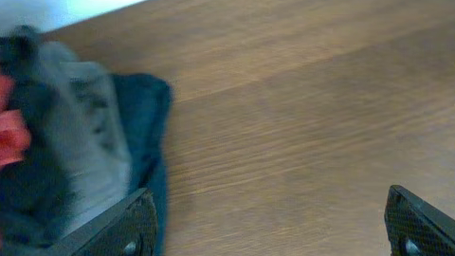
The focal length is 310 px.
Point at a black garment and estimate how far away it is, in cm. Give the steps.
Position in the image: (142, 90)
Endpoints: (140, 74), (164, 232)
Span in the image = sqrt((164 - 140)**2 + (232 - 74)**2) = 160 px
Physical span ~ 16.4 cm
Distance from the camera = focal length * physical span / span in the image = 310 * 16.4 / 160 = 31.8 cm
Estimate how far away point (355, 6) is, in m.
0.358
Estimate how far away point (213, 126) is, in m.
0.337
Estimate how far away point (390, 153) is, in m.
0.310
